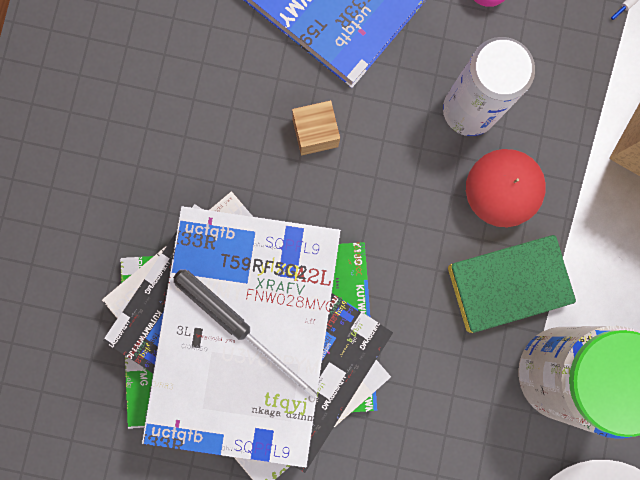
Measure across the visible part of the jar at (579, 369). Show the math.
True size ≈ 8.3 cm
Edges: (579, 326), (579, 427)
Apparent size = 427 - 326 = 101 px
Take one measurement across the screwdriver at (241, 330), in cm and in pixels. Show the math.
True size ≈ 15.1 cm
Edges: (176, 273), (315, 395)
Apparent size = sqrt((315 - 176)^2 + (395 - 273)^2) = 185 px
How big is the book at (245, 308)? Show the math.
True size ≈ 19.8 cm
Edges: (224, 455), (258, 218)
Apparent size = sqrt((258 - 224)^2 + (455 - 218)^2) = 239 px
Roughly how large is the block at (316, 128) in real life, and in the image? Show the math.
True size ≈ 4.3 cm
Edges: (311, 105), (321, 150)
Apparent size = sqrt((321 - 311)^2 + (150 - 105)^2) = 46 px
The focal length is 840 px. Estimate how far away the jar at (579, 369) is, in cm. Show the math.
Distance = focal length * true size / apparent size = 840 * 8.3 / 101 = 69.0 cm
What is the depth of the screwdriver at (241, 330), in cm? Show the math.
Distance = focal length * true size / apparent size = 840 * 15.1 / 185 = 68.6 cm
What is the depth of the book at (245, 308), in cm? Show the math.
Distance = focal length * true size / apparent size = 840 * 19.8 / 239 = 69.6 cm
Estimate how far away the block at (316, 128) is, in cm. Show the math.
Distance = focal length * true size / apparent size = 840 * 4.3 / 46 = 78.5 cm
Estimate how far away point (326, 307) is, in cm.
70.1
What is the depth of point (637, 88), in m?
0.81
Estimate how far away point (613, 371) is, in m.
0.63
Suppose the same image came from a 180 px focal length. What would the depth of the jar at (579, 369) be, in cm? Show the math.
Distance = focal length * true size / apparent size = 180 * 8.3 / 101 = 14.8 cm
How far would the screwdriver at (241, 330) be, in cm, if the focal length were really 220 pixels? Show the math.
Distance = focal length * true size / apparent size = 220 * 15.1 / 185 = 18.0 cm
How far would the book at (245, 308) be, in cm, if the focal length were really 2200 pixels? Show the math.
Distance = focal length * true size / apparent size = 2200 * 19.8 / 239 = 182.3 cm
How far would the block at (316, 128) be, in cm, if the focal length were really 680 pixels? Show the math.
Distance = focal length * true size / apparent size = 680 * 4.3 / 46 = 63.6 cm
